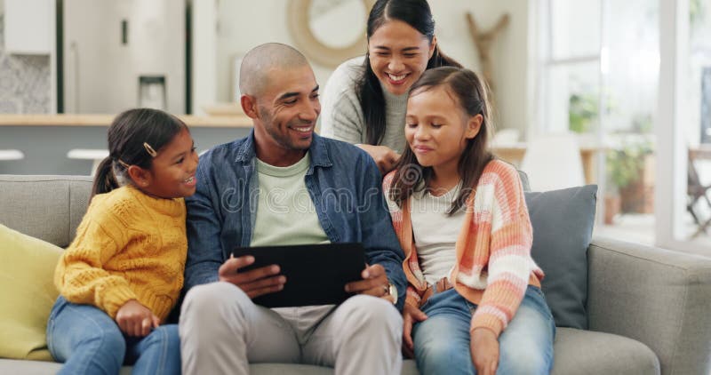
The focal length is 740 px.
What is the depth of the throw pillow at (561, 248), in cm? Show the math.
Endpoints: (565, 188), (579, 329)
True size ≈ 39.4 cm
Size in pixels = √((579 - 565)² + (329 - 188)²) = 142 px
Depth = focal length × true size / size in pixels = 740 × 39.4 / 142 = 205.3 cm
